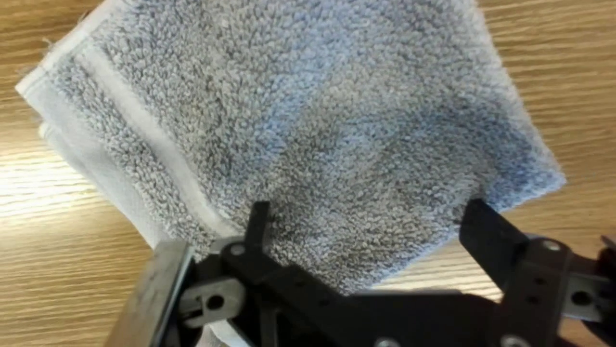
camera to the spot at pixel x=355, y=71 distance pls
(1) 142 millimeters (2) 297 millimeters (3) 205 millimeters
1
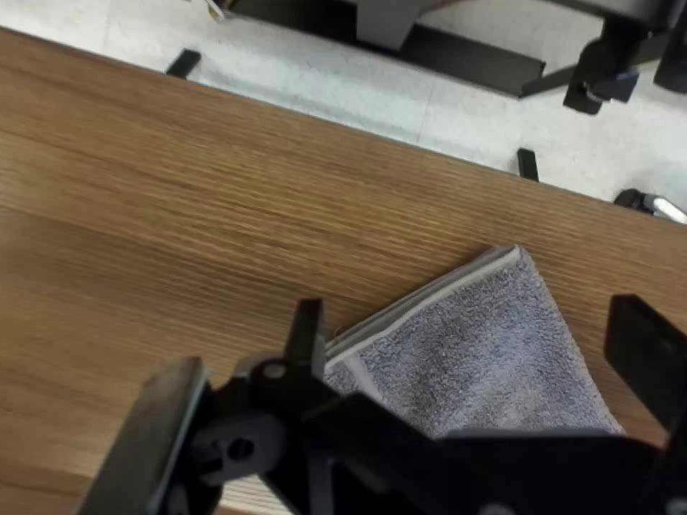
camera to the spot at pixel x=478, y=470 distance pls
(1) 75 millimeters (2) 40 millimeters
1
